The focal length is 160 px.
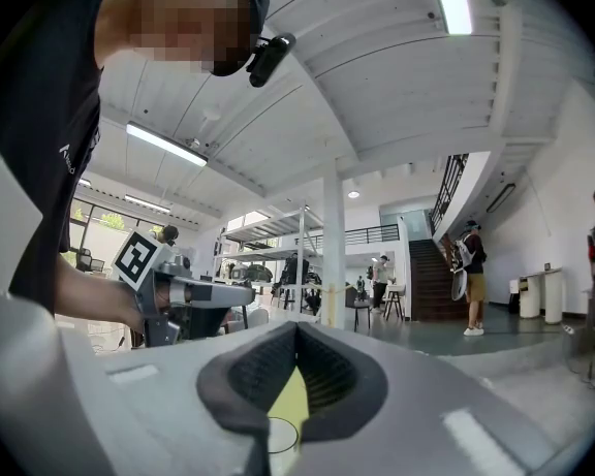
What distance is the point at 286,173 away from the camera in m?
2.906

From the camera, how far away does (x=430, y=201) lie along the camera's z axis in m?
6.631

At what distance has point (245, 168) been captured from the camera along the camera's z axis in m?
2.764

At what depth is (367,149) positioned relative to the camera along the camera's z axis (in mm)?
2175

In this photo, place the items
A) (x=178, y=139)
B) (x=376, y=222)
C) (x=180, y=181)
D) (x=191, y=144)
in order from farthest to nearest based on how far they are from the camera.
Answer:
(x=376, y=222) → (x=180, y=181) → (x=178, y=139) → (x=191, y=144)

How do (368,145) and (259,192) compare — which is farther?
(259,192)

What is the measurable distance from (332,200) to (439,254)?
551.8cm

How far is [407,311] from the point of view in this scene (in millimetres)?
2830

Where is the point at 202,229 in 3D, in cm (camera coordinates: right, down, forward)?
(-352.2, -32.4, 530.5)

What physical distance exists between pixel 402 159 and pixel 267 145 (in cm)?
203.3

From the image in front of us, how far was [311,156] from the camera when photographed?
244.6 cm

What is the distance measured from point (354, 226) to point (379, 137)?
21.044 feet

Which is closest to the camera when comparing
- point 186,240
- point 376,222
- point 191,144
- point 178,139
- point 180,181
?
point 191,144

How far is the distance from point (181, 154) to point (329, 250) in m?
2.567

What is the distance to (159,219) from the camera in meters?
4.463

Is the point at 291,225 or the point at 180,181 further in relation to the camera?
the point at 180,181

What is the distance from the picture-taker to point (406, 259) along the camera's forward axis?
3162 millimetres

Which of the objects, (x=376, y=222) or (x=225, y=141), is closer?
(x=225, y=141)

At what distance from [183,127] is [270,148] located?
1.383 m

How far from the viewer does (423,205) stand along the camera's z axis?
6.853m

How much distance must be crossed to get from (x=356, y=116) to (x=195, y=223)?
6.048 m

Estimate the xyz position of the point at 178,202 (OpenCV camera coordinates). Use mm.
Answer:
(-3212, -966, 3572)

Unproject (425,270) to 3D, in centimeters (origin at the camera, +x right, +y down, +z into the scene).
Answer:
(425.4, 104.4, 428.4)
